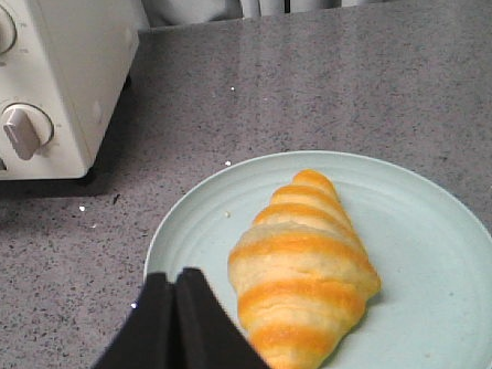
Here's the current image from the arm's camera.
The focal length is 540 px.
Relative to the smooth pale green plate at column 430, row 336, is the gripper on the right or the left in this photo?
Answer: left
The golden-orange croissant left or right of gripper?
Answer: right
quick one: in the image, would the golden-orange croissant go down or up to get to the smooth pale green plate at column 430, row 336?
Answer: down
